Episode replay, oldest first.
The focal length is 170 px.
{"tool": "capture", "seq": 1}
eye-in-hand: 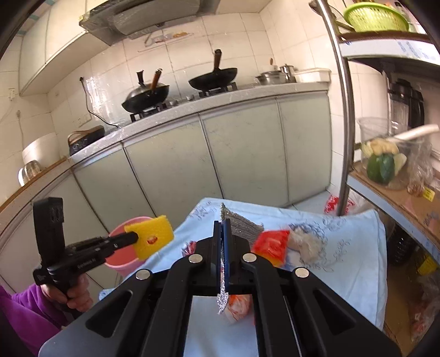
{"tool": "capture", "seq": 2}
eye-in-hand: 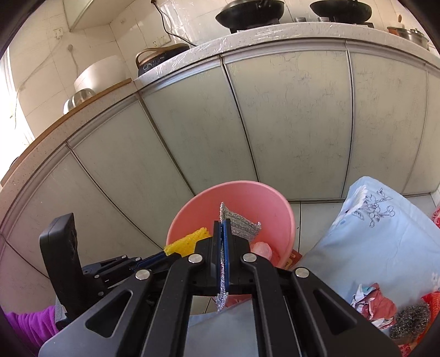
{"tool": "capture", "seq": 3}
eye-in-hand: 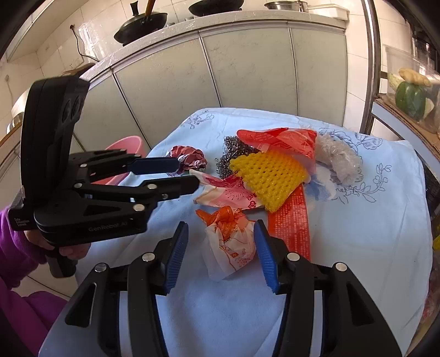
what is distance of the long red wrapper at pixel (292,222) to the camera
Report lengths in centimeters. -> 14.7
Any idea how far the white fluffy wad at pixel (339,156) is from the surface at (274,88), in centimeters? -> 66.2
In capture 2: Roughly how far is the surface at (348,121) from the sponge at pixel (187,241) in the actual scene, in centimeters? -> 59.1
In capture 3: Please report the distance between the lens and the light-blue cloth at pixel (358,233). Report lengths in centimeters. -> 13.5
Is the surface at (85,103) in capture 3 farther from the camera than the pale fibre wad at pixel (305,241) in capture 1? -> yes
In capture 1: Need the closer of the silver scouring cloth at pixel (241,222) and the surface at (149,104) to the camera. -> silver scouring cloth at pixel (241,222)
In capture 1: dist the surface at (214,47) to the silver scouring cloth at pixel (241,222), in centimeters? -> 139.8
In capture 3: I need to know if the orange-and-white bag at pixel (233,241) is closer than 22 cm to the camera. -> yes
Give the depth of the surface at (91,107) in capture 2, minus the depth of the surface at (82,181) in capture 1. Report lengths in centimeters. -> -33.0
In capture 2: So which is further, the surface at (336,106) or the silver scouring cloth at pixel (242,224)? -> surface at (336,106)
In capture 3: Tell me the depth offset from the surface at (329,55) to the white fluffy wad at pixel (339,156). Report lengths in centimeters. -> -37.3
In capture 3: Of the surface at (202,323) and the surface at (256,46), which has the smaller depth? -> surface at (202,323)
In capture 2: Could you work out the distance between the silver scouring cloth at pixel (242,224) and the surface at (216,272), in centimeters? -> 7.5
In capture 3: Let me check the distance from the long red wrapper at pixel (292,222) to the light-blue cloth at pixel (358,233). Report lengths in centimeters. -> 8.7
